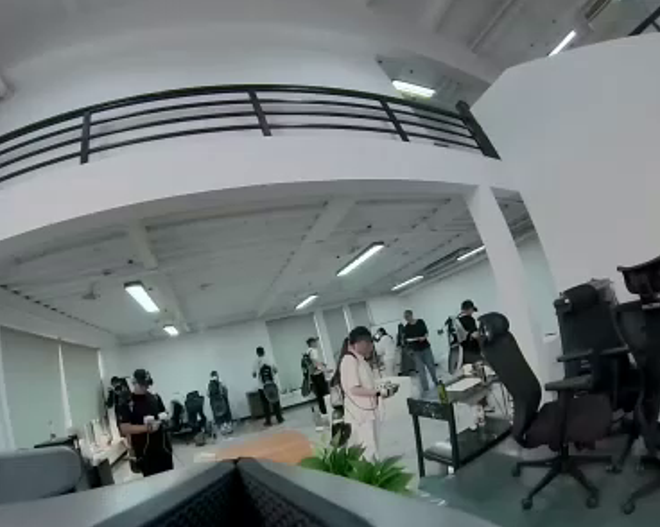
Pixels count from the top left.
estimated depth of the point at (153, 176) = 5.3 ft
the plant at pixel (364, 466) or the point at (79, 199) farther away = The point at (79, 199)
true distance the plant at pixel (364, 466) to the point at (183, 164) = 6.7 ft
